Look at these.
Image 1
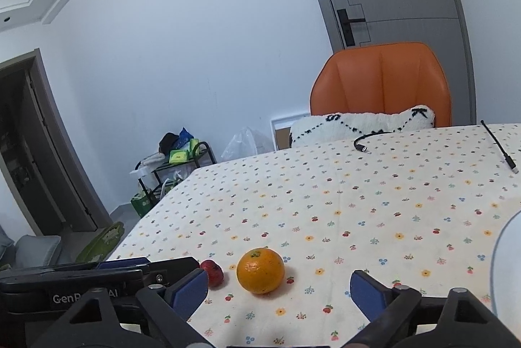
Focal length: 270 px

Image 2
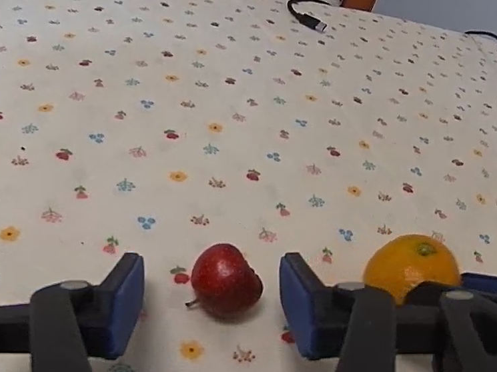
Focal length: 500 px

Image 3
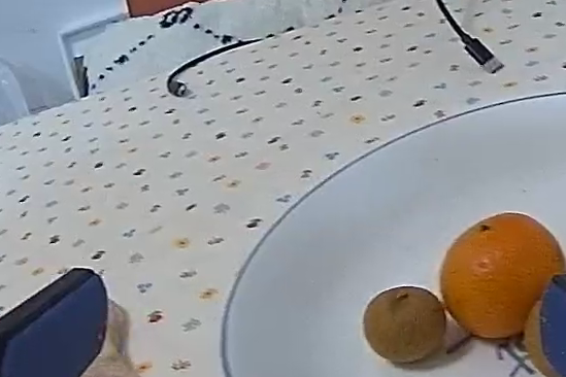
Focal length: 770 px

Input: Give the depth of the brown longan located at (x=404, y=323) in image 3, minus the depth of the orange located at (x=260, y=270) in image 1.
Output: 3.2cm
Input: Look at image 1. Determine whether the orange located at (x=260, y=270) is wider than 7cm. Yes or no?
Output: No
